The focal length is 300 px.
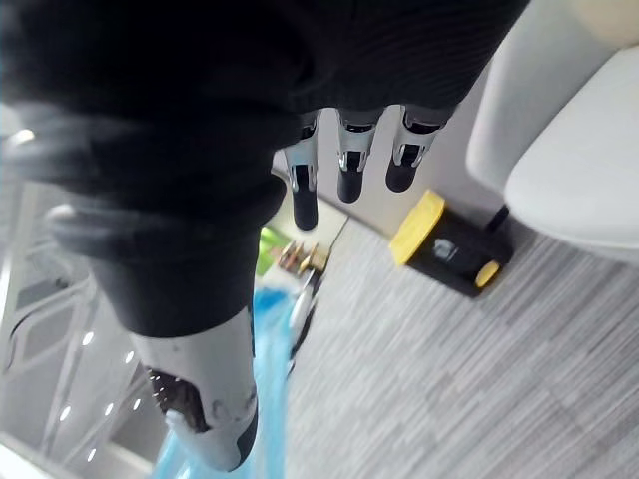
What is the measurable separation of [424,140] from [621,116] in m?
0.748

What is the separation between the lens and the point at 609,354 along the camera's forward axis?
2.451ft

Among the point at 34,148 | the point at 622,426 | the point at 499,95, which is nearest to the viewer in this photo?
the point at 34,148

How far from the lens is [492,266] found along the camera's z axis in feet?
4.408

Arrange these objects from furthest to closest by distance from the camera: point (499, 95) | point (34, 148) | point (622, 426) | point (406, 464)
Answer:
1. point (406, 464)
2. point (499, 95)
3. point (622, 426)
4. point (34, 148)

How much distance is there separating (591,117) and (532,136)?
0.237 m

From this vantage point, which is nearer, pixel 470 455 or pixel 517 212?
pixel 517 212

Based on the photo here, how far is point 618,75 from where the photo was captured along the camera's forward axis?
63.0cm

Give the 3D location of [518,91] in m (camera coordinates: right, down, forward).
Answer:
(0.597, -0.456, 0.867)

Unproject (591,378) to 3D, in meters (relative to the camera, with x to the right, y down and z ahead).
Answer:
(0.717, 0.333, 0.759)

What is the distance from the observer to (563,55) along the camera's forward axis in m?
0.793

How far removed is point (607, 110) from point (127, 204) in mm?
907

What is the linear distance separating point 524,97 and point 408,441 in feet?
4.487

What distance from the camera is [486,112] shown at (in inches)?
36.03

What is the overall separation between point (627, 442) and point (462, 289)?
82.3 cm

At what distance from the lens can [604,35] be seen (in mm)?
655

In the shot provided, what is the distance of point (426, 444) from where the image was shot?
1200mm

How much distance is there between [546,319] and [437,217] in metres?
0.536

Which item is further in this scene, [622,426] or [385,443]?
[385,443]

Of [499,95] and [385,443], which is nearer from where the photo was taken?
[499,95]

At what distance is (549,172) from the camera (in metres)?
0.715

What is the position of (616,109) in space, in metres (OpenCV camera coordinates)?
(0.607, -0.278, 0.586)

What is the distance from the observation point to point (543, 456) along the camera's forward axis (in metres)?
0.767
